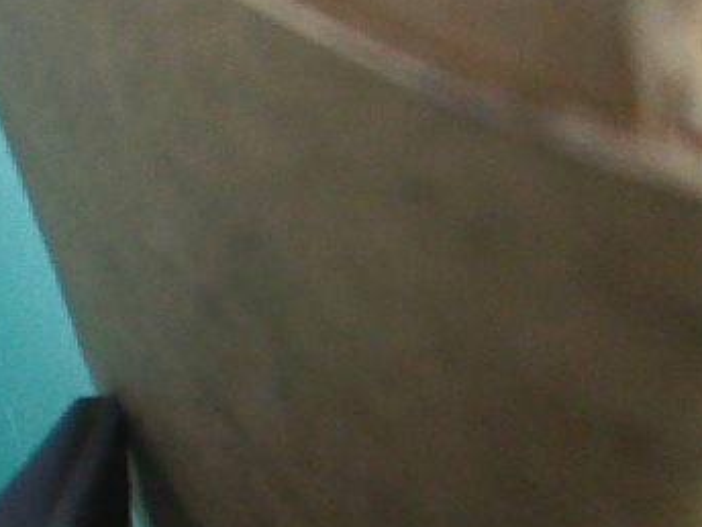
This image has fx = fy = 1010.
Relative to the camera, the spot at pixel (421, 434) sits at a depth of 6 cm.
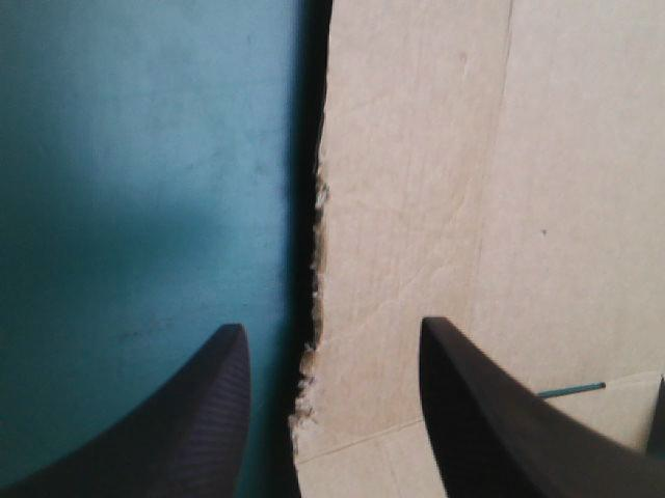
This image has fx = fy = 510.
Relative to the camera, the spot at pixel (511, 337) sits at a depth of 27 cm.
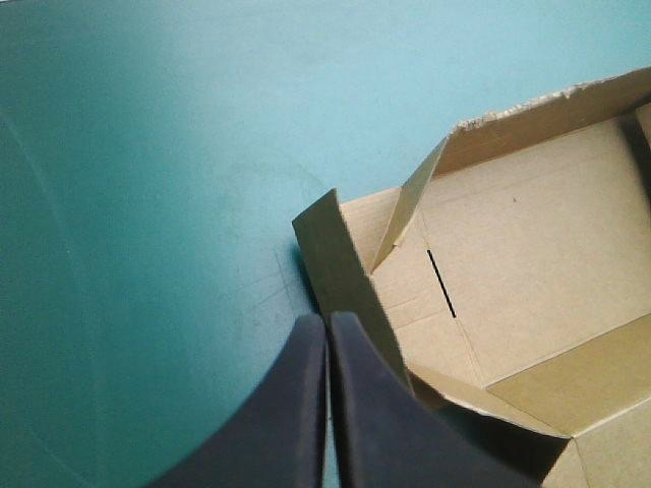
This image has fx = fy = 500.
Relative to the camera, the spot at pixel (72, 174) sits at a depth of 44 cm.
